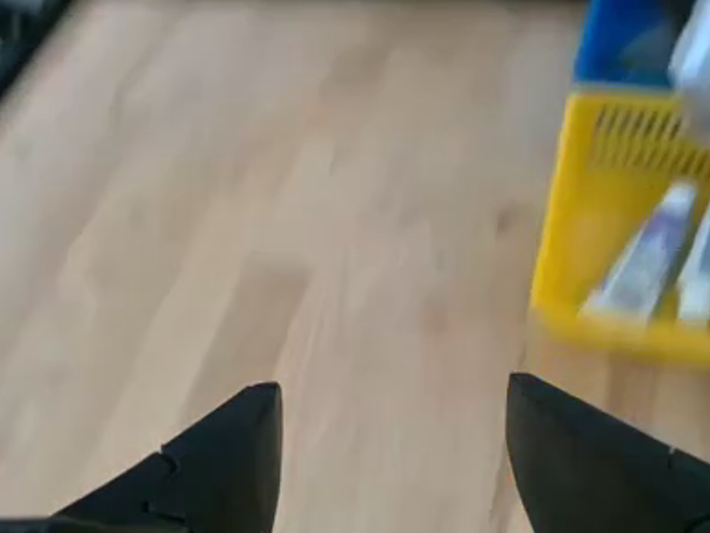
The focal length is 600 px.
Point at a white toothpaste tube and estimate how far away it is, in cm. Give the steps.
Position in the image: (626, 297)
Endpoints: (630, 241), (668, 269)
Size in the image = √((668 - 630)² + (269 - 241)²) = 47 px
Actual size ≈ 2.5 cm
Depth = focal length · actual size / size in the image = 600 · 2.5 / 47 = 31.9 cm
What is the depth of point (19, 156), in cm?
49.9
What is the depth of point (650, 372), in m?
0.321
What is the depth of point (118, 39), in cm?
55.5
